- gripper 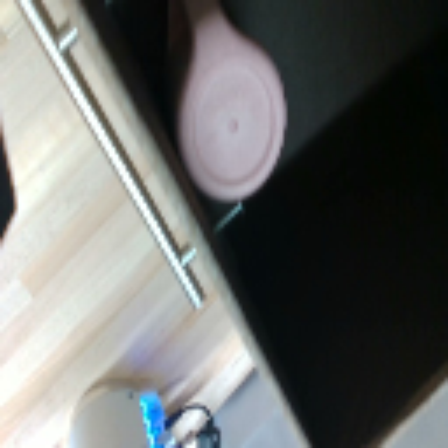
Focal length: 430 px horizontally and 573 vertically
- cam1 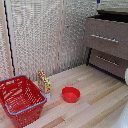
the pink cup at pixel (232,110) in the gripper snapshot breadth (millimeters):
68
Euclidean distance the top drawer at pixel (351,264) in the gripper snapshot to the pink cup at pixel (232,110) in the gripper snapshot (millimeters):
156
